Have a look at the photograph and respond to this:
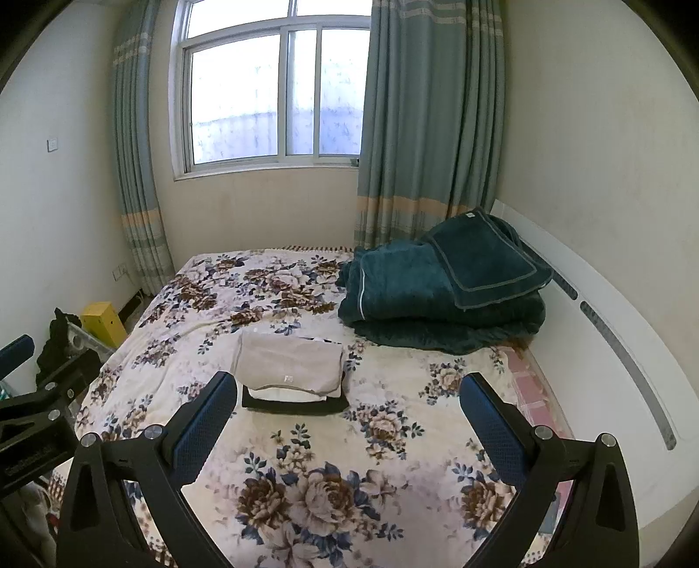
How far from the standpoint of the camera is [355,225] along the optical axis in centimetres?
155.4

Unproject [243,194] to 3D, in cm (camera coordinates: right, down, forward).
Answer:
(-63.6, -62.5, 151.4)

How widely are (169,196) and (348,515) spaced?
78.71 inches

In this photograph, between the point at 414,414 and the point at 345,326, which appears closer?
the point at 414,414

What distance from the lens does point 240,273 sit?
1272mm

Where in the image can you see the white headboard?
(611, 349)

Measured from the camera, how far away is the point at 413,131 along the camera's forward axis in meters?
1.226

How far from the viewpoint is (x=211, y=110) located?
4.305 feet

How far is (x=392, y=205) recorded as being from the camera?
1464 millimetres

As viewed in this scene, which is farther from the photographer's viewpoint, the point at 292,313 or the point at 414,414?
the point at 292,313

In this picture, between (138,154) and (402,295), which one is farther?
(138,154)

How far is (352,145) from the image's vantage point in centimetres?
147.1

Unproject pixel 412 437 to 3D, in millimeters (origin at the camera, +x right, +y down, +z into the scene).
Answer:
(185, 398, 661)

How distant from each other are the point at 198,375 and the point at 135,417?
0.276 metres

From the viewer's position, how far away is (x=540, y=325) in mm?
741

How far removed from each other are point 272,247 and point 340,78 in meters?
1.186

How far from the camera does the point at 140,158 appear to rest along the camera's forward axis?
1183mm

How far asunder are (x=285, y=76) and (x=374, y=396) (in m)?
1.740
